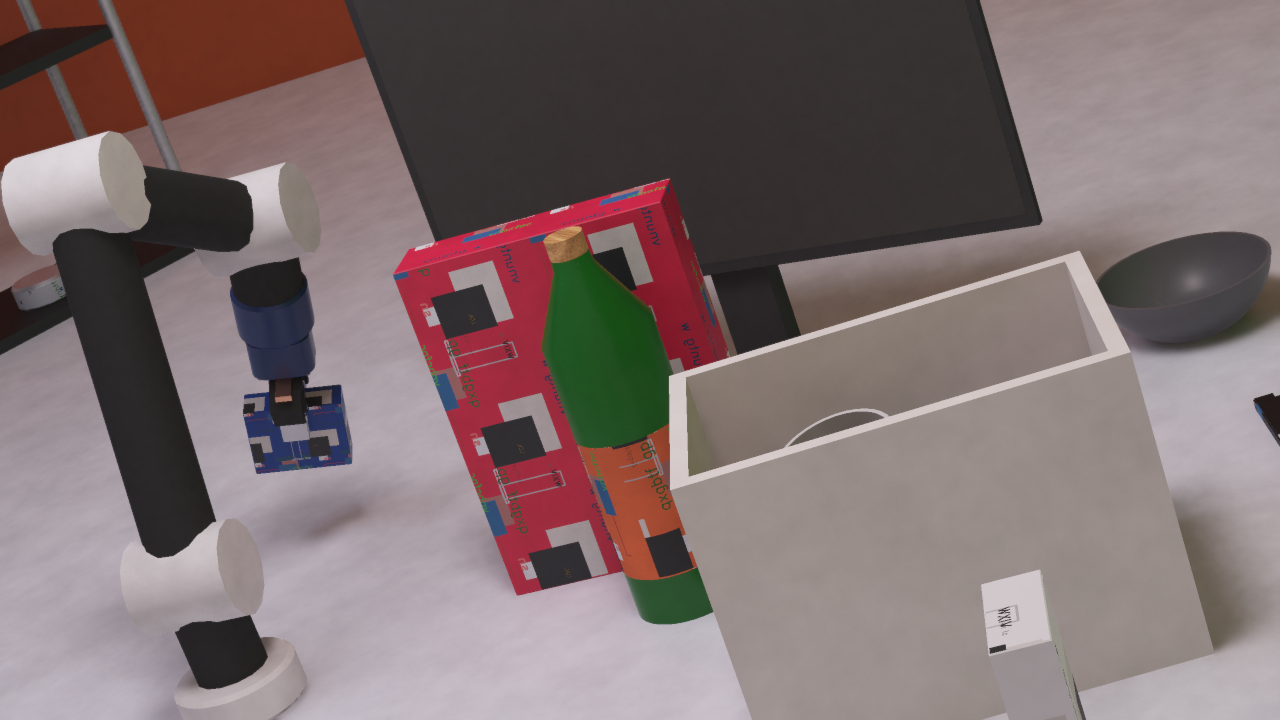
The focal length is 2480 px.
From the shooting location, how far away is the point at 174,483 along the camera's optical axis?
1940mm

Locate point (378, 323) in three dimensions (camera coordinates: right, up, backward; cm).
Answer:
(-30.2, 4.2, -285.6)

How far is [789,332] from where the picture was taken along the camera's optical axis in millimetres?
2222

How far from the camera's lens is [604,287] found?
1829 mm

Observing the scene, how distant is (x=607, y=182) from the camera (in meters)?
2.211

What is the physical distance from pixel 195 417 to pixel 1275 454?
1334 millimetres

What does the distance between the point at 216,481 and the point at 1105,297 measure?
951 mm

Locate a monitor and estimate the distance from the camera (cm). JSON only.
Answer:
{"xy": [711, 116], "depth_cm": 213.6}

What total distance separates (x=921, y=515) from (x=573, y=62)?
0.734 metres

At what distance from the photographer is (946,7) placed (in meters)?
2.001

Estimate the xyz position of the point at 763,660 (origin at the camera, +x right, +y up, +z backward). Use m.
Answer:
(0.080, -0.196, -1.611)

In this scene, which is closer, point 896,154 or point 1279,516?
point 1279,516

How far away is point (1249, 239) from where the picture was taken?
210.2 cm

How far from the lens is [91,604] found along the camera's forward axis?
2336mm

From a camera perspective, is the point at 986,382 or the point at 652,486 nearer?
the point at 986,382

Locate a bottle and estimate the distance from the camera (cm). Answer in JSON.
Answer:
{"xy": [621, 424], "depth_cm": 183.9}

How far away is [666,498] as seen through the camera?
6.109ft

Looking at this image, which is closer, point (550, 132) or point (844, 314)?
point (550, 132)

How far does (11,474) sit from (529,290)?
1.070 meters
